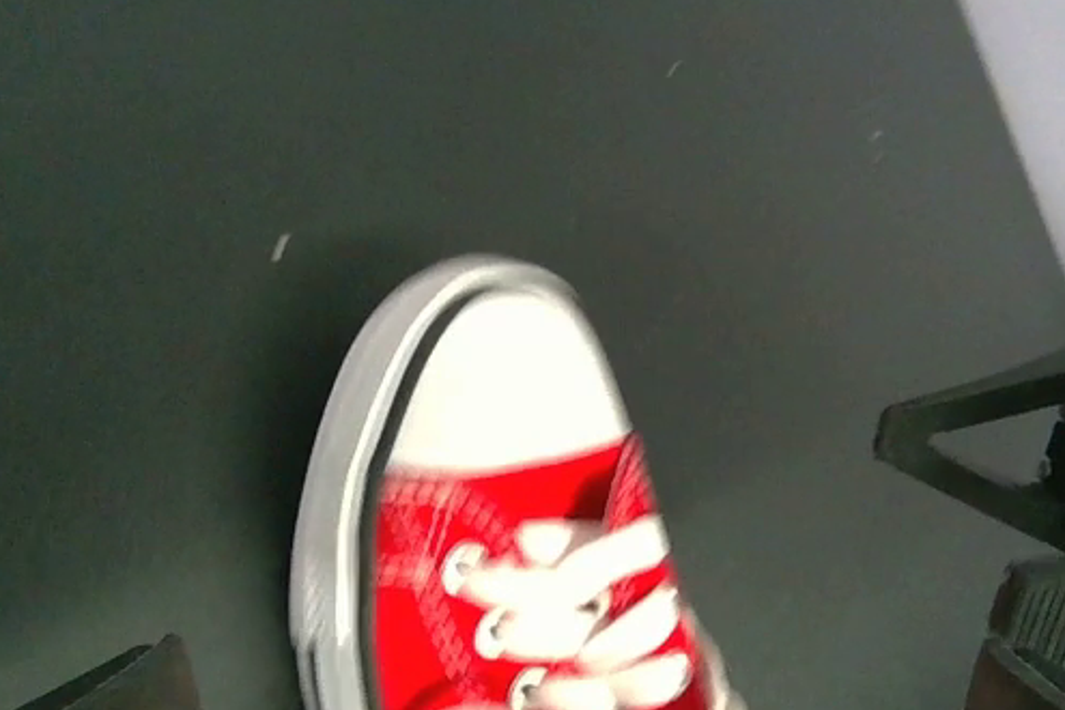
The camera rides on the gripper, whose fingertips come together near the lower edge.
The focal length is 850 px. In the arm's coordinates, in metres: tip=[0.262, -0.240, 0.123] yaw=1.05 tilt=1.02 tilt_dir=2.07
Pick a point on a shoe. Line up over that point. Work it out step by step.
Shoe: at (532, 590)
Where the gripper would land: (232, 704)
Gap right in the picture ≈ 0.046 m
Gap up in the picture ≈ 0.024 m
Picture right, in the arm's axes = (cos(yaw), sin(yaw)) = (cos(1.05), sin(1.05)) = (0.498, 0.867)
Picture up, in the arm's axes = (-sin(yaw), cos(yaw)) = (-0.867, 0.498)
Move = gap right · picture right + gap up · picture up = 0.046 · (0.498, 0.867) + 0.024 · (-0.867, 0.498) = (0.002, 0.052) m
New position = tip + move = (0.262, -0.240) + (0.002, 0.052) = (0.264, -0.188) m
Length of the move = √(0.002² + 0.052²) = 0.052 m
Lined up to begin with (within 0.02 m)? 0.052 ≥ 0.02, so no
